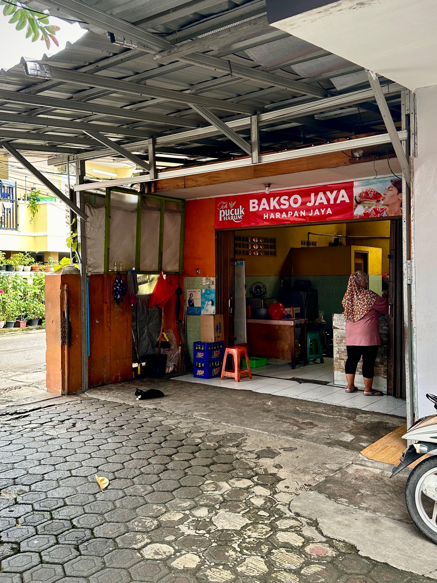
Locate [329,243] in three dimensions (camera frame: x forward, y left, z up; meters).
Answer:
(12.13, -2.52, 1.08)

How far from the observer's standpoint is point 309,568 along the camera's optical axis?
3.21 metres

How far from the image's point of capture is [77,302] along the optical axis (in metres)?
7.80

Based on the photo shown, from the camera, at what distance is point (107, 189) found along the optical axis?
817cm

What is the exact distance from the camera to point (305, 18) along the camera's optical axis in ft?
9.77

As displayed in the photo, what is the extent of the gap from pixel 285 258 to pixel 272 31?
8.13 m

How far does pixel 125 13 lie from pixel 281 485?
365cm

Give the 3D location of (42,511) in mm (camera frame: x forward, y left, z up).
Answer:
(4004, 1284, -1604)

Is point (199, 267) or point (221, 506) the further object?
point (199, 267)

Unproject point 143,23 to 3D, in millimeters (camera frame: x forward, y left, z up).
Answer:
(3542, 496, 1777)

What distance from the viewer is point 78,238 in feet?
26.3

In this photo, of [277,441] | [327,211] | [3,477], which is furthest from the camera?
[327,211]

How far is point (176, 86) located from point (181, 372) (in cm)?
540

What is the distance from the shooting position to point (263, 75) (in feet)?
14.9

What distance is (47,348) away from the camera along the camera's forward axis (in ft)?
25.9

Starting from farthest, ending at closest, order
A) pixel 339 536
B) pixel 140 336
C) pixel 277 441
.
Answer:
pixel 140 336 > pixel 277 441 > pixel 339 536

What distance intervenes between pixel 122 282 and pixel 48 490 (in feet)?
14.6

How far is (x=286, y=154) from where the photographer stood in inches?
227

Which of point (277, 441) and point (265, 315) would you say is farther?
point (265, 315)

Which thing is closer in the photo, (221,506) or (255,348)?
(221,506)

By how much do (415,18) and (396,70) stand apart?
91 centimetres

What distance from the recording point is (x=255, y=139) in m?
5.88

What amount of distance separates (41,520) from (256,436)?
2.47 metres
